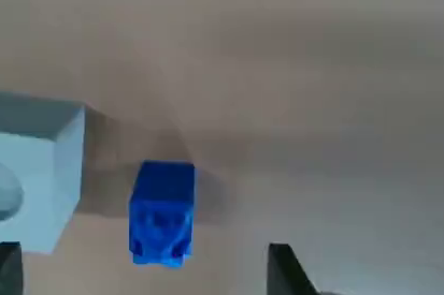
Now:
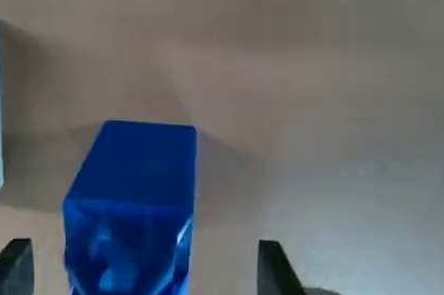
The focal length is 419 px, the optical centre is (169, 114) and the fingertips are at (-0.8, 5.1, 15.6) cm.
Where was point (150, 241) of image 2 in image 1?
[173, 221]
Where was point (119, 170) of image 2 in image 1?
[154, 187]
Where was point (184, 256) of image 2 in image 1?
[188, 230]
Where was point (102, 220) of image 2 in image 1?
[149, 210]
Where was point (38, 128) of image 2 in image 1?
[101, 165]
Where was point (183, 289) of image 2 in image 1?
[188, 247]
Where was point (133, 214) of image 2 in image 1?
[164, 207]
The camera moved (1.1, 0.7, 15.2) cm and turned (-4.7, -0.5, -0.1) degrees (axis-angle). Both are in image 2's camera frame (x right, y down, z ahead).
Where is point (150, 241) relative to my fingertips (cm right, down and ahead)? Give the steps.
In image 1: (173, 221)
Lens distortion: small
Corrected for the turn = (173, 221) rotated by (4.7, 0.5, 0.1) degrees = (176, 185)
Disparity in y = 185 - 241 = -56 px
Pixels from centre = 185 - 114 = 71 px
Depth = (focal length × move down - pixels from centre × move ahead) / disparity = (419 × 0.7 - 71 × 15.2) / (-56) = (293.3 - 1079.2) / (-56) = -785.9 / (-56) = 14.0 cm
Right of the camera = (x - centre x) × depth / focal length = (150 - 169) × 14.0 / 419 = -0.6 cm
Down from the camera = (y - centre y) × depth / focal length = (241 - 114) × 14.0 / 419 = 4.2 cm
Offset = (right, down, depth) - fingertips = (-0.6, 4.2, 14.0) - (-0.8, 5.1, 15.6) = (0.2, -0.9, -1.6) cm
Between the fingers? yes
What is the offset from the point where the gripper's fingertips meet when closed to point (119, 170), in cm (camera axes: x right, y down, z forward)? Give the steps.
In image 1: (154, 187)
Lens distortion: small
Corrected for the turn = (154, 187) rotated by (4.7, 0.5, 0.1) degrees = (158, 152)
Disparity in x = 158 - 119 = 39 px
Pixels from centre = 158 - 169 = -11 px
Depth = (focal length × move right - pixels from centre × move ahead) / disparity = (419 × 1.1 - (-11) × 15.2) / 39 = (460.9 - (-167.2)) / 39 = 628.1 / 39 = 16.1 cm
Right of the camera = (x - centre x) × depth / focal length = (119 - 169) × 16.1 / 419 = -1.9 cm
Down from the camera = (y - centre y) × depth / focal length = (170 - 114) × 16.1 / 419 = 2.2 cm
Offset = (right, down, depth) - fingertips = (-1.9, 2.2, 16.1) - (-0.8, 5.1, 15.6) = (-1.1, -2.9, 0.5) cm
Between the fingers? no
